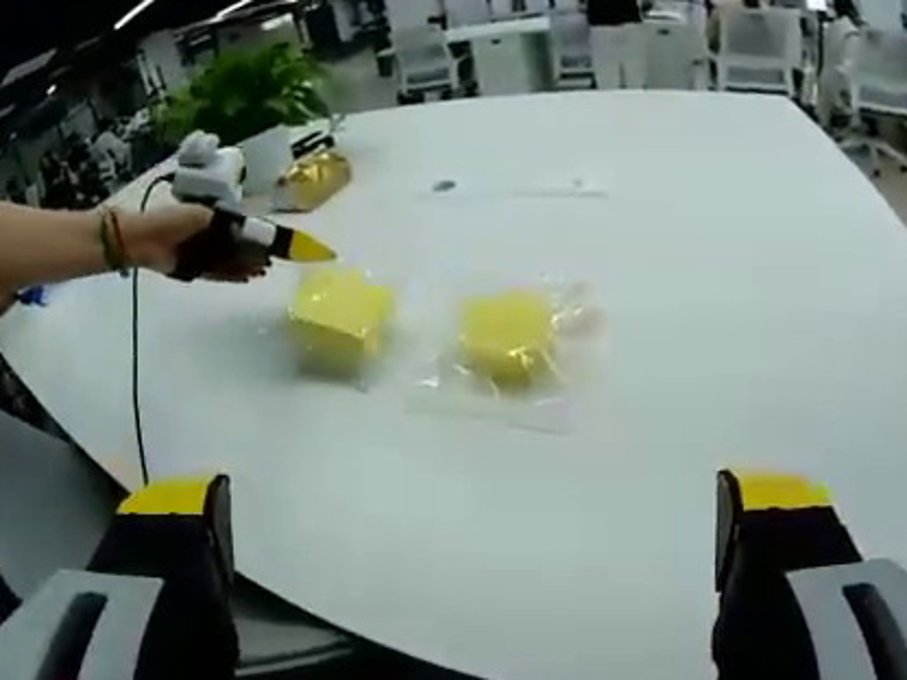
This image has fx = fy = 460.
Prompt: Does a 200 millimeters opening suffice to grasp the yellow rectangular silicone block at x=504, y=330 across its width? (yes/no)
Response: yes

Prompt: If you measured from the camera, would the potted plant or the yellow rectangular silicone block at x=504, y=330 be closer?
Response: the yellow rectangular silicone block

Prompt: I'd like to know the distance between the yellow rectangular silicone block at x=504, y=330 and the potted plant at x=258, y=90. (in mm)
Response: 740 millimeters

